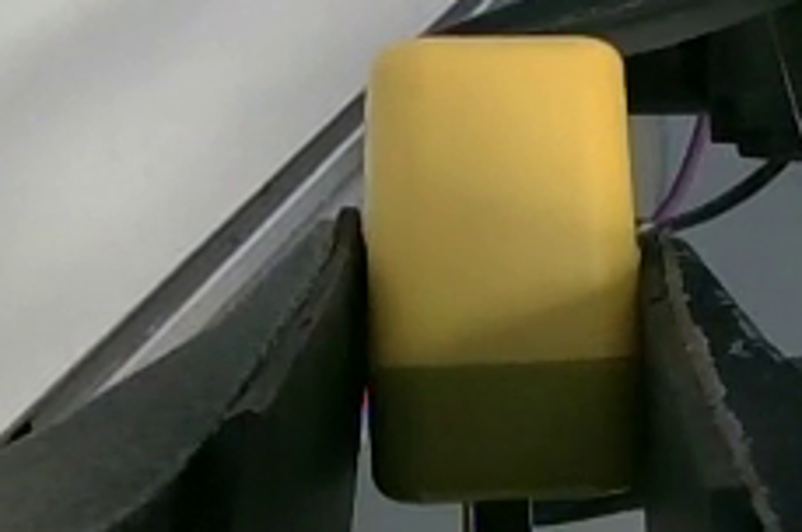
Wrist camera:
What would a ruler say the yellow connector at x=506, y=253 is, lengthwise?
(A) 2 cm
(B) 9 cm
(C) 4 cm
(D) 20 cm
C
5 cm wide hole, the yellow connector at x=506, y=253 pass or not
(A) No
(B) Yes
B
